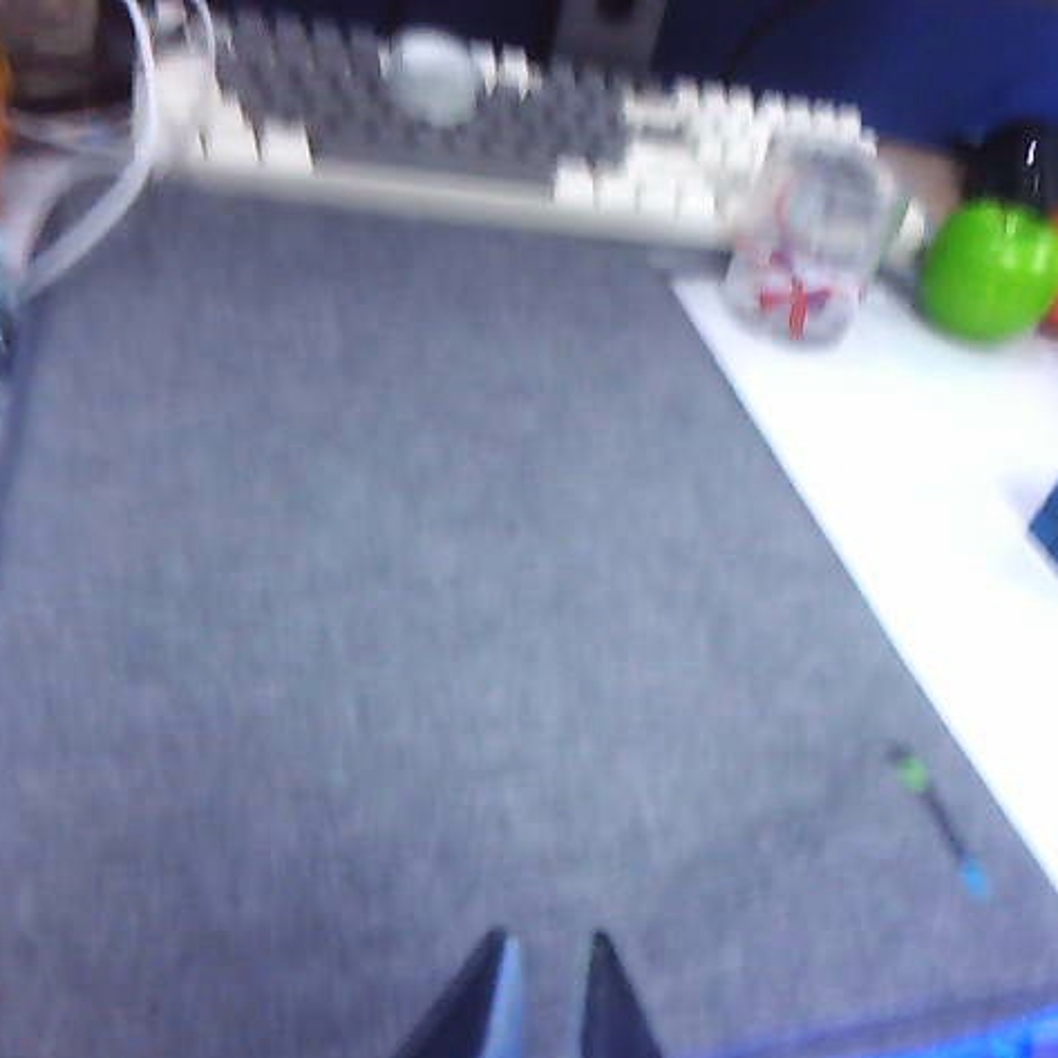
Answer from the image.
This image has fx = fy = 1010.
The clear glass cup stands 8.1 centimetres high.
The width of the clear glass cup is 7.6 centimetres.
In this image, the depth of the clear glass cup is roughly 50.3 centimetres.
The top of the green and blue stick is 2.6 centimetres above the table.
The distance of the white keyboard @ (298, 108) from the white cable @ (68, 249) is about 15.5 centimetres.
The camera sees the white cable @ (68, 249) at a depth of 39.9 centimetres.
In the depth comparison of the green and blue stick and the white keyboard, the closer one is the green and blue stick.
